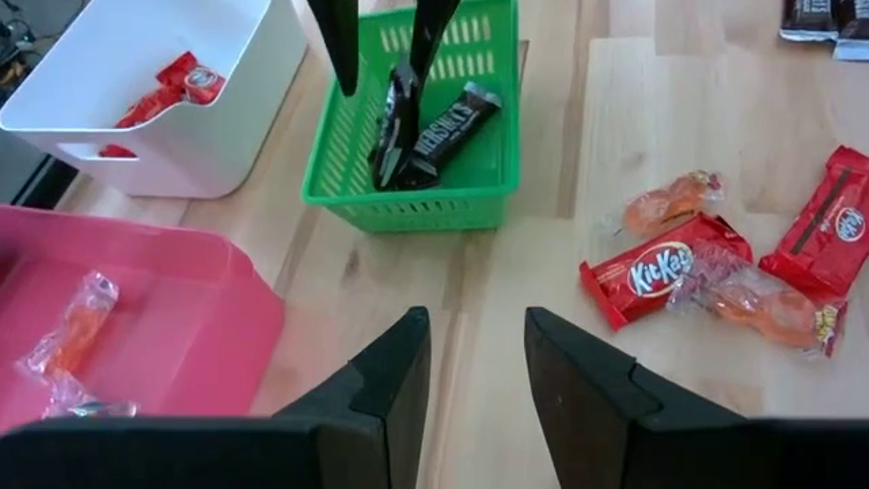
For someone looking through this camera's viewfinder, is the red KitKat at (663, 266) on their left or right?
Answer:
Right.
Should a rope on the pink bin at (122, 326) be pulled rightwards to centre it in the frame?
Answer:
Yes.
